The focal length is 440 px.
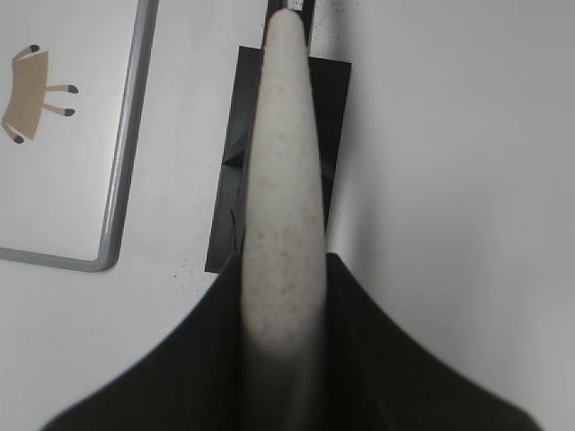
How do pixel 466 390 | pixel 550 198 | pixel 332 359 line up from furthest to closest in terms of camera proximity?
pixel 550 198
pixel 332 359
pixel 466 390

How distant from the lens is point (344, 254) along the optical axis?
0.309 metres

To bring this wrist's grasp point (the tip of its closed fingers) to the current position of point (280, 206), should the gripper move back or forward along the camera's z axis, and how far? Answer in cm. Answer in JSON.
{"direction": "back", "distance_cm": 2.4}

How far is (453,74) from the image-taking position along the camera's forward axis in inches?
12.12

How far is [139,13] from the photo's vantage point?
306mm

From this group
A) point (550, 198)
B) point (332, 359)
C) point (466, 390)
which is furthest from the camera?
point (550, 198)

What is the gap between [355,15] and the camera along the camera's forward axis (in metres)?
0.309

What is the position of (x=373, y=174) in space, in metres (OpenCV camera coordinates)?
(0.059, -0.017, 0.308)

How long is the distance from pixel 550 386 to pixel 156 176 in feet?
1.018

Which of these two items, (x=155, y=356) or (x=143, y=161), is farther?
(x=143, y=161)

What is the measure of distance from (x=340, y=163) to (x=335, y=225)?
0.044 metres

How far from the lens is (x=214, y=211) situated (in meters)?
0.307

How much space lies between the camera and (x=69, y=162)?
0.306 meters

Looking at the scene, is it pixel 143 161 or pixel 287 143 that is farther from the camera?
pixel 143 161

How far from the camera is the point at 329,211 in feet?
1.008

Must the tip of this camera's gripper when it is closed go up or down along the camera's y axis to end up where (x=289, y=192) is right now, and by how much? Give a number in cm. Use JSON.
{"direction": "up", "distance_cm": 2.7}

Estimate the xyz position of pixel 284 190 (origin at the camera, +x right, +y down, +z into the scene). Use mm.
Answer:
(-1, -2, 98)

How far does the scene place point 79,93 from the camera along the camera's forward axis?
306 millimetres

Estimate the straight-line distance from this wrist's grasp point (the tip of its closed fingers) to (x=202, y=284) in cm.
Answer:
20.1

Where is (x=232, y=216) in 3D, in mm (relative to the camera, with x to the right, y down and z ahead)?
(-40, 12, 307)

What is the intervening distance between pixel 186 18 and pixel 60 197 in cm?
15.2

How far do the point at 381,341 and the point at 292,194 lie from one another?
36 millimetres

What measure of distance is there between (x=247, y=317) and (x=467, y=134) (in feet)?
0.859

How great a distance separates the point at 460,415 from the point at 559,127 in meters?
0.309

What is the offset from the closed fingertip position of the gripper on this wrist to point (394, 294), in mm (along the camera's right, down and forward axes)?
(75, 42, 187)

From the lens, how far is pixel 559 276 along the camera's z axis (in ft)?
1.007

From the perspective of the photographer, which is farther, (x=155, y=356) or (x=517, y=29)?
(x=517, y=29)
